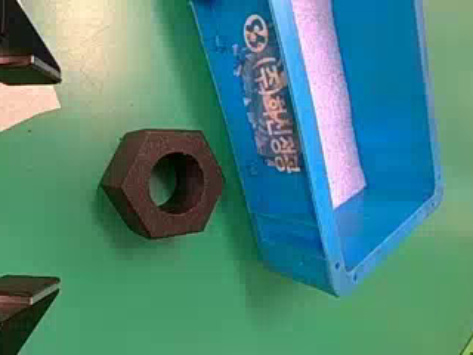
(1) Which half of the photo would a careless crop have to discard to lose the nut @ x=135, y=166, right or left?
Solution: left
(2) Which side should I shove the nut @ x=135, y=166 from, right or left, so it slides out of the frame across the more distant side edge?
Solution: left
